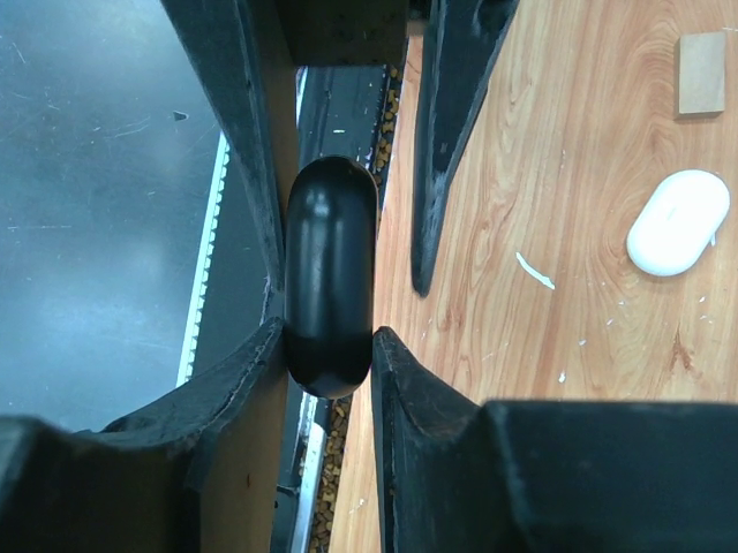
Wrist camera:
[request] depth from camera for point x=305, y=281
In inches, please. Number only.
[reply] 4.9
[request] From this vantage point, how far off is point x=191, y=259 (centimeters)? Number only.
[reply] 39.7
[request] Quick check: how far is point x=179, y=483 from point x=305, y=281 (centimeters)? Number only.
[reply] 6.8
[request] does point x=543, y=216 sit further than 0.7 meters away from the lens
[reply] No.
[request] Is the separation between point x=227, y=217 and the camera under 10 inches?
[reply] No.
